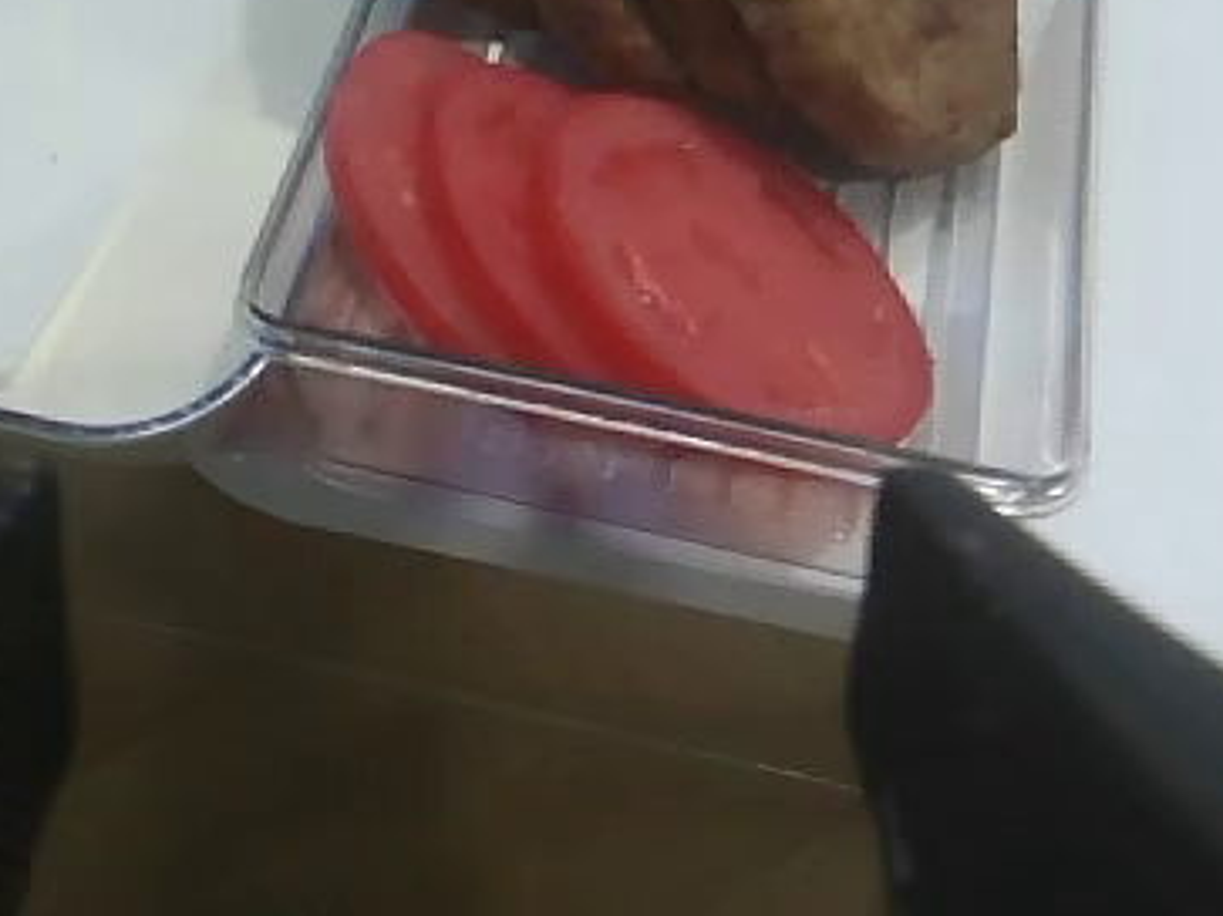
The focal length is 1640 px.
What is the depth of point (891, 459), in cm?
26.3
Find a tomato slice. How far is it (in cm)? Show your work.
Position in the image: (742, 298)
Edges: (542, 169), (927, 406)
Size in pixels = √((927 − 542)² + (406 − 169)²) = 452 px
Actual size ≈ 7.6 cm
Distance from the camera = focal length × actual size ÷ size in pixels = 1640 × 7.6 ÷ 452 = 27.6 cm
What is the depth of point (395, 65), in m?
0.29
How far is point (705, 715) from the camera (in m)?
1.17
